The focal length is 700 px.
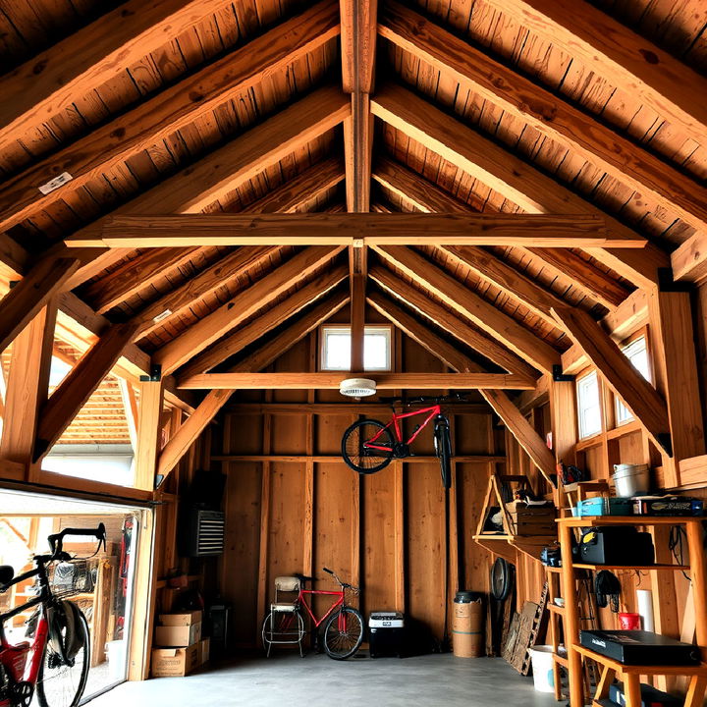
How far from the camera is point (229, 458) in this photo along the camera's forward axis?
1055 centimetres

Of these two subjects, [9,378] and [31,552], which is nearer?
[9,378]

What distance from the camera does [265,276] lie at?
8516mm

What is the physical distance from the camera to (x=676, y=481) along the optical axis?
5.25 m

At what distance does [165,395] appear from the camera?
8789 mm

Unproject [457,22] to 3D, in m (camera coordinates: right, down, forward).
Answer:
(0.73, -2.34, 4.96)

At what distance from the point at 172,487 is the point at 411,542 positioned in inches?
140

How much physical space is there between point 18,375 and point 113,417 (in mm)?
6868

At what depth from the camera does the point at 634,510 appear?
4.73 metres

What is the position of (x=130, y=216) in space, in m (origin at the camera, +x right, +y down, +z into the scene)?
(-1.68, -1.03, 5.29)

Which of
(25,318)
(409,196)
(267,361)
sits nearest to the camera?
(25,318)

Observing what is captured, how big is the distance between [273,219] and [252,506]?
6.20 metres

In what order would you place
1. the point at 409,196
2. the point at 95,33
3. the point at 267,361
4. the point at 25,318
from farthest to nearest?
the point at 267,361, the point at 409,196, the point at 25,318, the point at 95,33

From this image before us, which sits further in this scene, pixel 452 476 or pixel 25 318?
pixel 452 476

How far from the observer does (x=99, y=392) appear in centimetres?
1069

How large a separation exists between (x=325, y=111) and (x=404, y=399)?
5591 millimetres

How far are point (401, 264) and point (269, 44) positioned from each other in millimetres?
3514

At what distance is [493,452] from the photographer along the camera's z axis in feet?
34.4

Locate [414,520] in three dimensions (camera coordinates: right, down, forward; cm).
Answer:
(90, 247, 1036)

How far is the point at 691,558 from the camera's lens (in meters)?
4.60

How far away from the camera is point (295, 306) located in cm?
934

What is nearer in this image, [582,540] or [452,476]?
[582,540]

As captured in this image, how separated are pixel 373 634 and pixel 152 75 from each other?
738 cm
